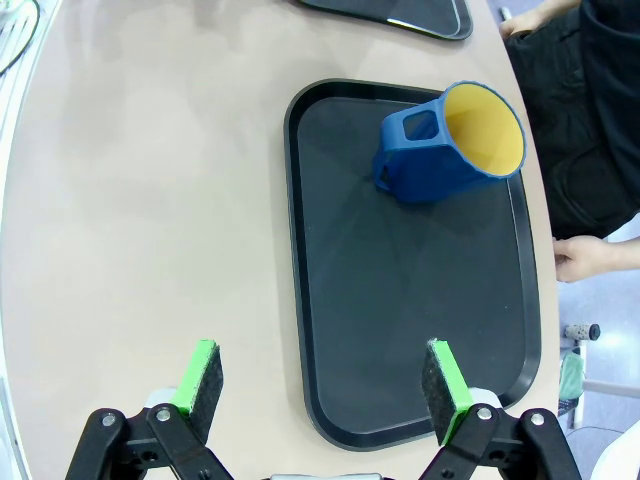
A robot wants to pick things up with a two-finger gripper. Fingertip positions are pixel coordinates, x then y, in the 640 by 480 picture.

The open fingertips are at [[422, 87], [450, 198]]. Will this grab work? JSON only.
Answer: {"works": true}

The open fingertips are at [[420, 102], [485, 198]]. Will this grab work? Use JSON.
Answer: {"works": true}

